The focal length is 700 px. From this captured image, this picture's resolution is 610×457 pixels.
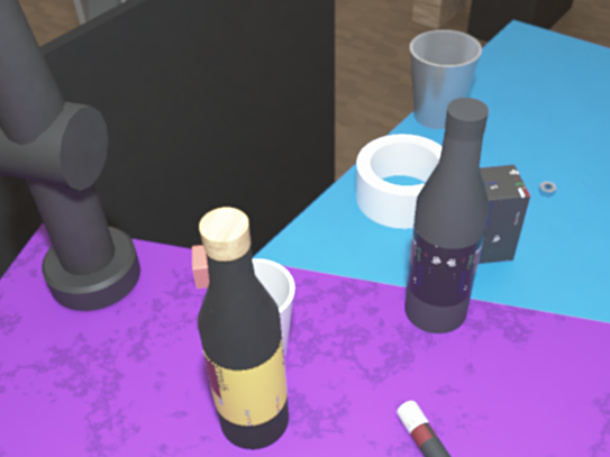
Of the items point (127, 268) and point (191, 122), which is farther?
point (191, 122)

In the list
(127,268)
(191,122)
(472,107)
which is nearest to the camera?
(472,107)

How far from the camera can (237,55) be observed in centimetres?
111.8

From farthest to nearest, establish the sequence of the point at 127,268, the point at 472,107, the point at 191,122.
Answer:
the point at 191,122 > the point at 127,268 > the point at 472,107

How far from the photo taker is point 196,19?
1009 millimetres

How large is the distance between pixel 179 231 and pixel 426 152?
0.539 meters

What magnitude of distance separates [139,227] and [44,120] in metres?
0.555

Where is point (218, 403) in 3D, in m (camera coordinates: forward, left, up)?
(0.544, 0.068, -0.137)

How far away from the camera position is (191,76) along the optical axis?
1.051 m

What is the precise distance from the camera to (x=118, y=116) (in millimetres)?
963

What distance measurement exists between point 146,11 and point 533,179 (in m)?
0.538

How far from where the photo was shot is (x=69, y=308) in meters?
0.683

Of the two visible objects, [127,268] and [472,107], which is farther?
[127,268]

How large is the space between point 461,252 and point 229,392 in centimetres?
22.0

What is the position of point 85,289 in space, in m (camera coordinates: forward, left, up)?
(0.663, 0.209, -0.058)

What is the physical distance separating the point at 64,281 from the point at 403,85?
171.9cm

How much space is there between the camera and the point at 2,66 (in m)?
0.502

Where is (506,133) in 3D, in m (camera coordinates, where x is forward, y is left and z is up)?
(0.872, -0.249, 0.118)

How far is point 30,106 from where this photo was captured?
1.753ft

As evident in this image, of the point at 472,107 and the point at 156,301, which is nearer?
the point at 472,107

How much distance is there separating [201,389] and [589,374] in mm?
343

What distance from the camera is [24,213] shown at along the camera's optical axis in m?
0.899

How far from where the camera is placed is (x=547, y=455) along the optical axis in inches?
22.21
